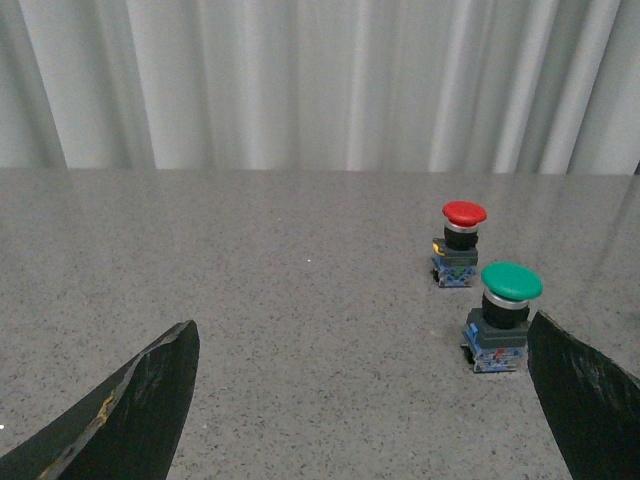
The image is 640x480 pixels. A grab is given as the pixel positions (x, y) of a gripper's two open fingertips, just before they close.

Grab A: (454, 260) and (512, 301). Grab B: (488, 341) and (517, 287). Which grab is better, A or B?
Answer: B

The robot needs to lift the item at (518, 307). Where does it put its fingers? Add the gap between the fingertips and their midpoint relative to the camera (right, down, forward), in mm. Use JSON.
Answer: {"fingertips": [[459, 298], [549, 325]], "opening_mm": 61, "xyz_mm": [130, 47, 282]}

